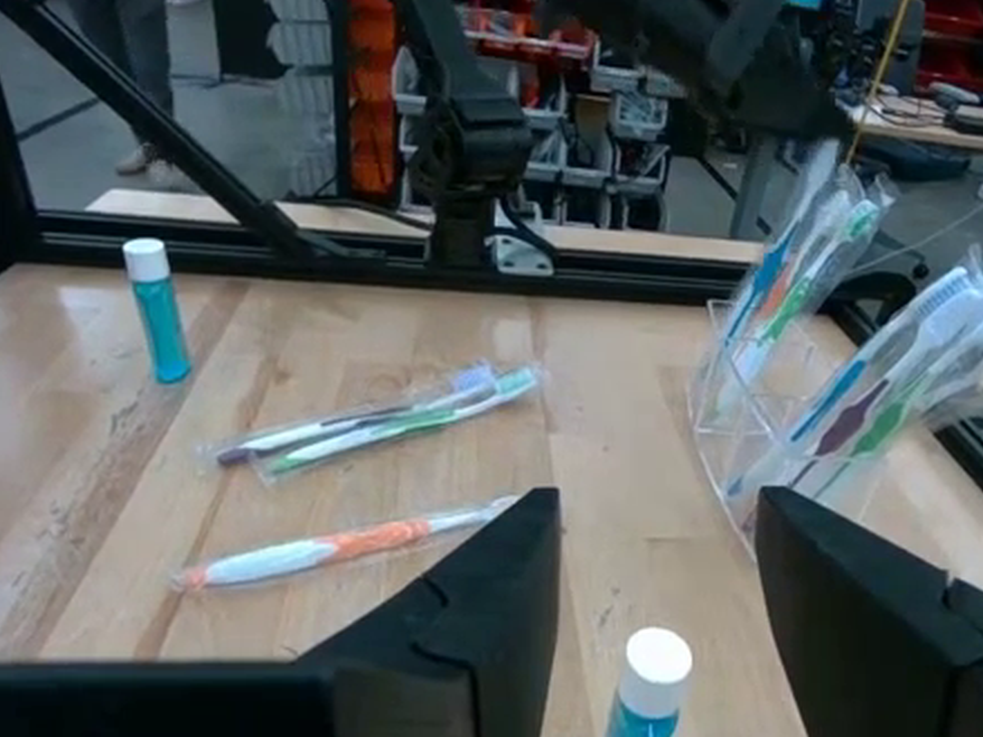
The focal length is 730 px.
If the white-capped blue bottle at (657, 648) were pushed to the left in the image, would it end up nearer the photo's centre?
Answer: yes
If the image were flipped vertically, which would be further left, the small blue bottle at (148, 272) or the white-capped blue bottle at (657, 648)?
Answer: the small blue bottle
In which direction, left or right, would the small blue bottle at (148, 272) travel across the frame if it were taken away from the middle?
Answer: left
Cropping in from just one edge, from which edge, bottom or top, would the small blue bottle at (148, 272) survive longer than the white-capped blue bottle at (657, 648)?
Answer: bottom
